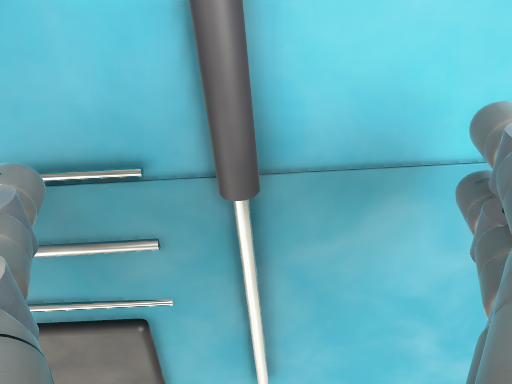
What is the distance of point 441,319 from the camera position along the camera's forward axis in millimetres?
225

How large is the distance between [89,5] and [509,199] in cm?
14.3

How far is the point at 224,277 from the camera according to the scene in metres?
0.207

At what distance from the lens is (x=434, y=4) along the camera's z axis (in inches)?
5.67

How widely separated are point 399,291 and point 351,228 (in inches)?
2.03

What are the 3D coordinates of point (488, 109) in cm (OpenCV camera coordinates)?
(6.6, -2.4, 11.5)

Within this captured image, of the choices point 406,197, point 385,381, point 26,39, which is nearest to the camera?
point 26,39

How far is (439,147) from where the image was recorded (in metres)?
0.173

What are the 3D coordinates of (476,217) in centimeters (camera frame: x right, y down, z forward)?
(6.4, 0.7, 11.6)

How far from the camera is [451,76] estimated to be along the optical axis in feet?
0.517

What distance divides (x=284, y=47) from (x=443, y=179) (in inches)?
3.60

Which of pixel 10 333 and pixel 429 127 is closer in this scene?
pixel 10 333

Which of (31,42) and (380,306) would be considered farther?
(380,306)

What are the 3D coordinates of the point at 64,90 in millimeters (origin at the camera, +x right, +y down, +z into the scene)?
(-75, -40, 159)

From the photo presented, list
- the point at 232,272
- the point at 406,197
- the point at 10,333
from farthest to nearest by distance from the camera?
the point at 232,272, the point at 406,197, the point at 10,333

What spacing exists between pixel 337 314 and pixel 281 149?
0.104 m

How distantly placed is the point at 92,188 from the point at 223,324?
104 millimetres

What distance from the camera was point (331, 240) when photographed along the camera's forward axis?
0.195m

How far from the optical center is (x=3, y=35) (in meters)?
0.148

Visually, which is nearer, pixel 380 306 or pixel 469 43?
pixel 469 43

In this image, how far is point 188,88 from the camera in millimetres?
159

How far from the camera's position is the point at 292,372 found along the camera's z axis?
0.248 meters

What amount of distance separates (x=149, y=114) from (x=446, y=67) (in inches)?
4.66
